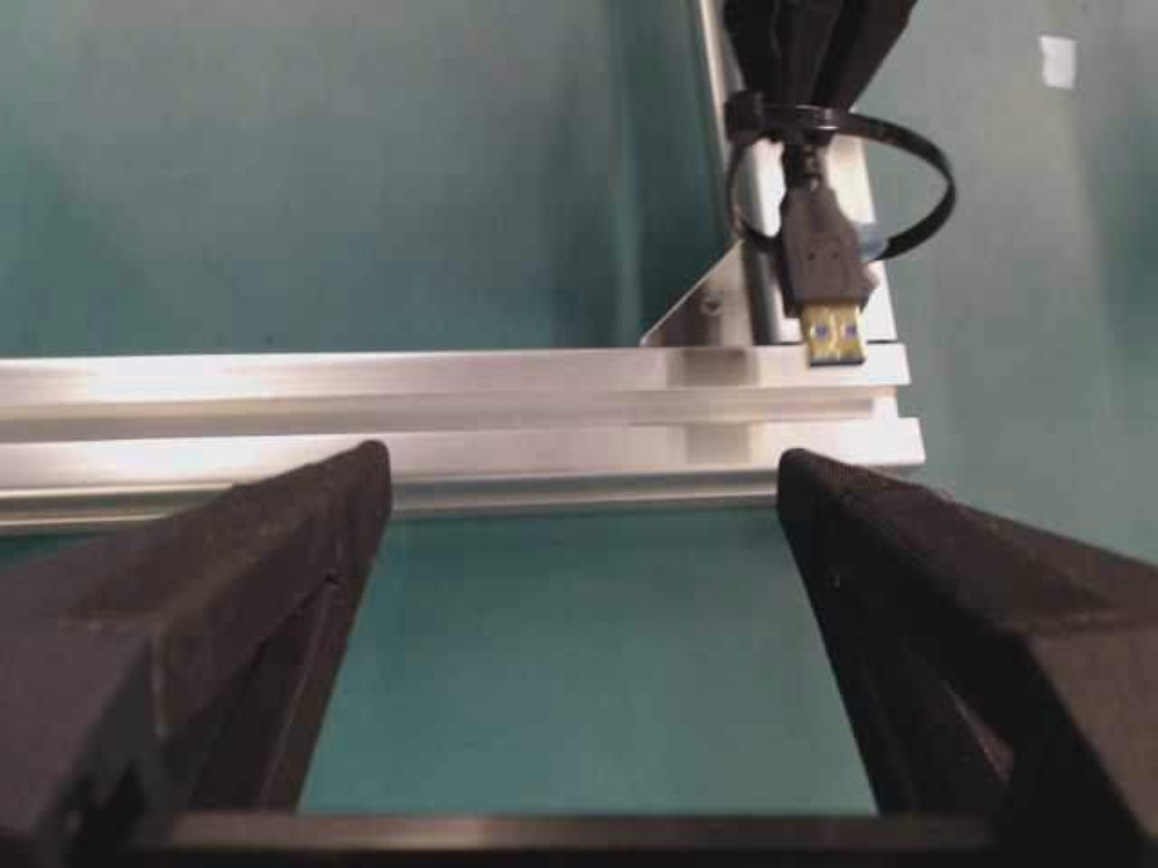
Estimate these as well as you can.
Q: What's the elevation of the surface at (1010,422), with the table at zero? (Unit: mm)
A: 0
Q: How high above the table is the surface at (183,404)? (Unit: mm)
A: 30
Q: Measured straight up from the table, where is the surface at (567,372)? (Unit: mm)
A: 31
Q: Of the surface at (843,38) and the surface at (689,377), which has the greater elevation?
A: surface at (843,38)
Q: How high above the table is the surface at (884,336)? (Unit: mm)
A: 30
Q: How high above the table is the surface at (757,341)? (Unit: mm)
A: 26
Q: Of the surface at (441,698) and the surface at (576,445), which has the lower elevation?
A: surface at (441,698)
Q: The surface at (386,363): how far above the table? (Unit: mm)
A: 31
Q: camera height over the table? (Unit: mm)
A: 259
